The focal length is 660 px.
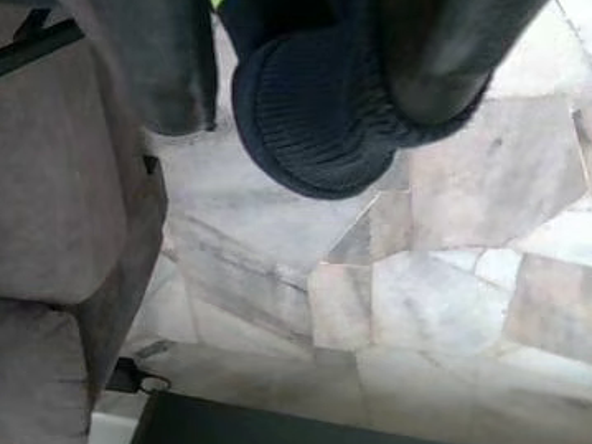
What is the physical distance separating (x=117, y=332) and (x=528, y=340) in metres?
0.790

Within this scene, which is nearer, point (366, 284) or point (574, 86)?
point (574, 86)

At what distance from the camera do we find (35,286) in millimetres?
852

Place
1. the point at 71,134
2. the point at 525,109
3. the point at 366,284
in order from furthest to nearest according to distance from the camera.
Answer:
the point at 366,284 > the point at 525,109 > the point at 71,134

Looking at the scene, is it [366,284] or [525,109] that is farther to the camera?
[366,284]

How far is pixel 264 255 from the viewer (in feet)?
4.275

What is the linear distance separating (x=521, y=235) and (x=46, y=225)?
2.560 feet

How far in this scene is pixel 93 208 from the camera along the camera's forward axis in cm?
85.3

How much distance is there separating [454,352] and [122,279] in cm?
72.1

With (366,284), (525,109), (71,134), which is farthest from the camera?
(366,284)

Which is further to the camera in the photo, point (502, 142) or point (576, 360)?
point (576, 360)

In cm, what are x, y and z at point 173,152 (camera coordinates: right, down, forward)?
(-22.0, -12.6, 116.5)

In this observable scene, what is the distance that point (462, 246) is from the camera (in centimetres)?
119.9

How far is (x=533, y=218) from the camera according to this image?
3.700ft

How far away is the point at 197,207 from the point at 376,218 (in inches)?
13.26

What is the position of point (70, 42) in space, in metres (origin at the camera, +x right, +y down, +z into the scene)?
(-0.186, -0.148, 0.520)

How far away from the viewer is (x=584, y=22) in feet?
2.924

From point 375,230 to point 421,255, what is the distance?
98mm

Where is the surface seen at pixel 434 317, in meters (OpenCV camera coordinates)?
(0.269, 0.185, 1.334)

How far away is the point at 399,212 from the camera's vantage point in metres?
1.171

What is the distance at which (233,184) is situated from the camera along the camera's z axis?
1.192 meters

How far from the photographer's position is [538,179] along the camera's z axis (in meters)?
1.076

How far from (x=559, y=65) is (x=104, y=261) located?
69.5 centimetres
